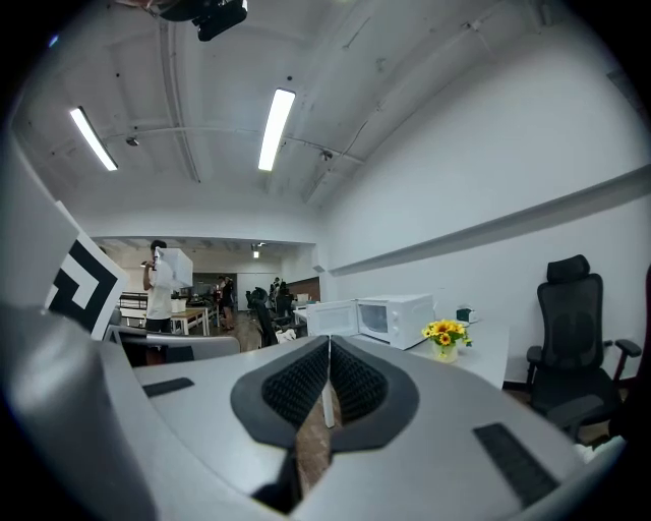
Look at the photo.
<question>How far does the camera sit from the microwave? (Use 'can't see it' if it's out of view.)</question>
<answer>~71cm</answer>
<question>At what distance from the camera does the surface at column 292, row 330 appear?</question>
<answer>~163cm</answer>
